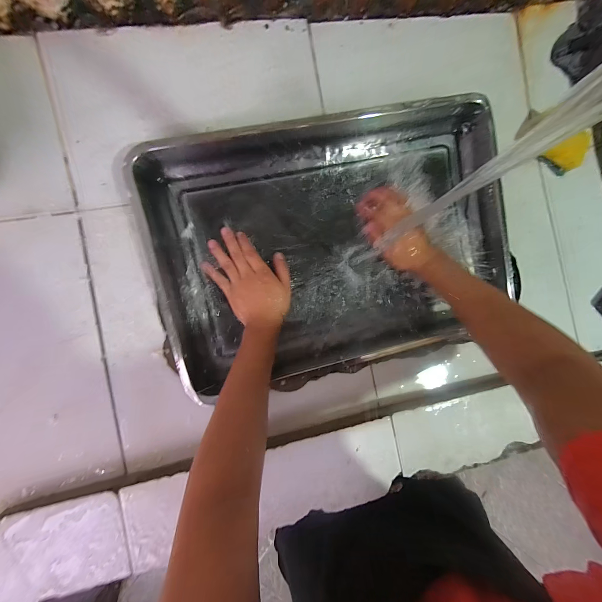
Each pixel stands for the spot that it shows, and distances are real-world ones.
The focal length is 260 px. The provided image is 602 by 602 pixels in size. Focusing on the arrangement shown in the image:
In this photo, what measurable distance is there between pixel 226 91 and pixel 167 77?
88 mm

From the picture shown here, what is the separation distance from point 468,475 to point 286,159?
163.5cm

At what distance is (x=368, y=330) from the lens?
45.4cm

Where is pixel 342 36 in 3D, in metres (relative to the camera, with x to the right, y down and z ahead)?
(0.069, -0.442, 0.426)

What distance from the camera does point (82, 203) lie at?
38.3cm

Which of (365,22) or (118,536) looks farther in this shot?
(365,22)

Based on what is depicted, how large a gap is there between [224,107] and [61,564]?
0.69 meters

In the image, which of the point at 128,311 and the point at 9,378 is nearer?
the point at 128,311

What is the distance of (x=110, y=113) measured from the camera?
0.38m

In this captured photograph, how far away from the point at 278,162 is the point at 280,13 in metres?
0.23

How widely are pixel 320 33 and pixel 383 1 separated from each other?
11.4 cm

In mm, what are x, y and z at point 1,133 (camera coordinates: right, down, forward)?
(-449, -251, 383)

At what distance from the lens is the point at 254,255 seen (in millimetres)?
417

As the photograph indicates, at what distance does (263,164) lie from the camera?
0.43 metres

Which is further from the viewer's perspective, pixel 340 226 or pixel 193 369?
pixel 340 226

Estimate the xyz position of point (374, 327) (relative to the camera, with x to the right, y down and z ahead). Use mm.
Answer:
(131, 47, 456)

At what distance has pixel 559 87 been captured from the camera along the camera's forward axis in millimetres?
482

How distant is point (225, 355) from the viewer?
0.43m

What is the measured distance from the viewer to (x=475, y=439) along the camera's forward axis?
1.343 feet

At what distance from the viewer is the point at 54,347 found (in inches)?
19.18

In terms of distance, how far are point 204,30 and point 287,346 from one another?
0.51 metres
